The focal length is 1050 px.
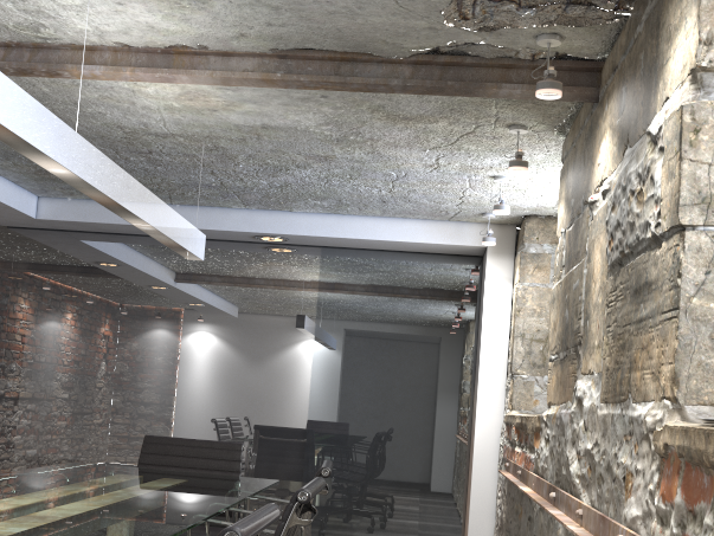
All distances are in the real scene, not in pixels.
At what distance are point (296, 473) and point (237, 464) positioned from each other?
1.67m

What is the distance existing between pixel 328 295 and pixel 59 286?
1.73m

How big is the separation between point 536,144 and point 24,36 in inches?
79.8

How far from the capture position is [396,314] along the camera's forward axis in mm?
6434

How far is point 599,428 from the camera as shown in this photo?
9.01 feet

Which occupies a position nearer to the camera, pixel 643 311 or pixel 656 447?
pixel 656 447

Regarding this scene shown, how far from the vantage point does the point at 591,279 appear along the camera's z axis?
3.11m

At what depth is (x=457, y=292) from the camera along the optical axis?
6430 millimetres

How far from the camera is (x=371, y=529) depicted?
6.27 m

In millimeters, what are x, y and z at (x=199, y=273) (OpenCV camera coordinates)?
(-991, 38, 6574)

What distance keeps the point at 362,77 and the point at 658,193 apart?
4.47ft

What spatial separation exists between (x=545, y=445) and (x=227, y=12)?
1.92m

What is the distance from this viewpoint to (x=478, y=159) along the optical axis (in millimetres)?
4584

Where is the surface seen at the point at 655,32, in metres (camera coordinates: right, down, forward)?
(0.67, -0.53, 2.45)

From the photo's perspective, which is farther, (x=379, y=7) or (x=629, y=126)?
(x=379, y=7)

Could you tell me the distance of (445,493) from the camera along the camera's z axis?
6.27 metres

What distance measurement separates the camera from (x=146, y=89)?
3.87m

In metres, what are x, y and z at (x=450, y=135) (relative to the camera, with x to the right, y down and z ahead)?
(0.37, -0.52, 4.22)

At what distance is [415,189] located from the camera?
5.33 meters

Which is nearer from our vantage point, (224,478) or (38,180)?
(224,478)

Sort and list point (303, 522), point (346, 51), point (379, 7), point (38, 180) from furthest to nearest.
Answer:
point (38, 180) → point (346, 51) → point (379, 7) → point (303, 522)

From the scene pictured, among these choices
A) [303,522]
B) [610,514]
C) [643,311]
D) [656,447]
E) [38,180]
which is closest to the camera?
[656,447]

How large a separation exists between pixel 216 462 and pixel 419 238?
198 centimetres
